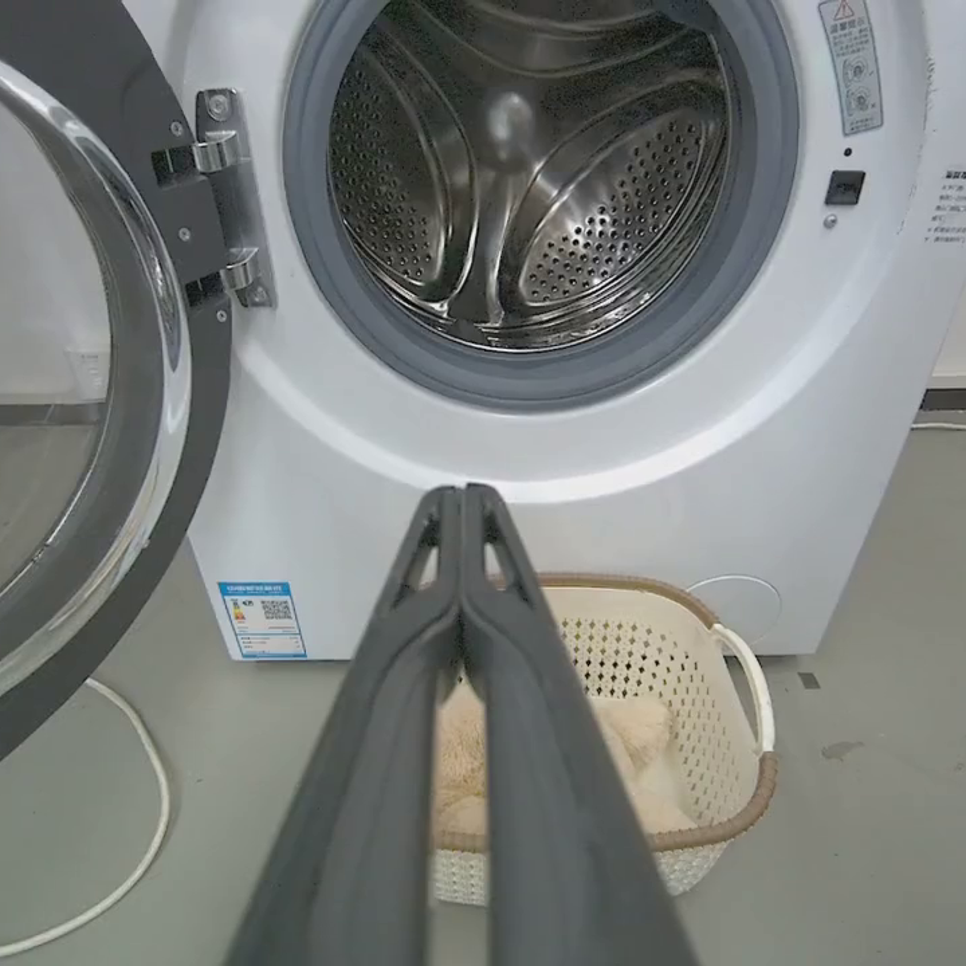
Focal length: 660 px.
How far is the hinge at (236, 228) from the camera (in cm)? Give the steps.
True size ~ 14.1 cm
Endpoints: (210, 90), (252, 307)
Size in pixels = sqrt((252 - 210)**2 + (307 - 90)**2) = 221 px
Depth = focal length * true size / size in pixels = 660 * 14.1 / 221 = 42.1 cm
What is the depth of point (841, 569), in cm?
60.5
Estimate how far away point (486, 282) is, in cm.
83.5
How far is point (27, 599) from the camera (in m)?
0.343
